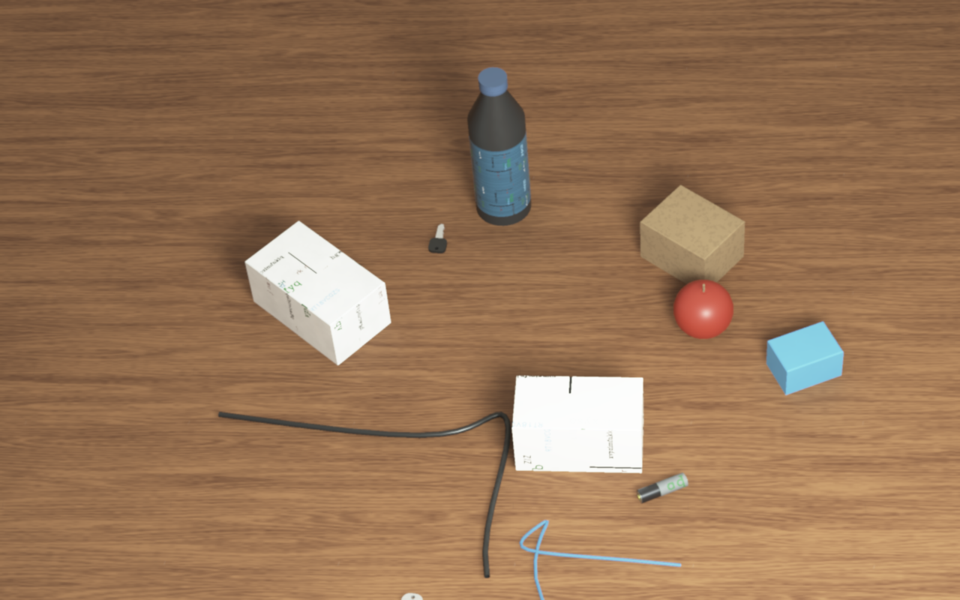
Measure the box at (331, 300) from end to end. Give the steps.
Physical size ≈ 15.0 cm
Endpoints: (262, 249), (375, 334)
Size in pixels = √((375 - 262)² + (334 - 249)²) = 141 px
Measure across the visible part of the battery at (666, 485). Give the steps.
Physical size ≈ 5.2 cm
Endpoints: (637, 497), (686, 478)
Size in pixels = √((686 - 637)² + (497 - 478)²) = 53 px
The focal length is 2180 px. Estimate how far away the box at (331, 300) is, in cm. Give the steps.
Depth = focal length · physical size / size in pixels = 2180 · 15.0 / 141 = 231.9 cm
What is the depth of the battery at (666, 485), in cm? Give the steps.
Depth = focal length · physical size / size in pixels = 2180 · 5.2 / 53 = 213.9 cm
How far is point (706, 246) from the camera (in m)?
2.274
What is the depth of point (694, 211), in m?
2.307
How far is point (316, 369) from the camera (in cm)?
227.6
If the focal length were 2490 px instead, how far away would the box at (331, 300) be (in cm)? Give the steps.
Depth = focal length · physical size / size in pixels = 2490 · 15.0 / 141 = 264.9 cm
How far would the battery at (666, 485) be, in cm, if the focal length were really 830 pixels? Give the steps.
Depth = focal length · physical size / size in pixels = 830 · 5.2 / 53 = 81.4 cm
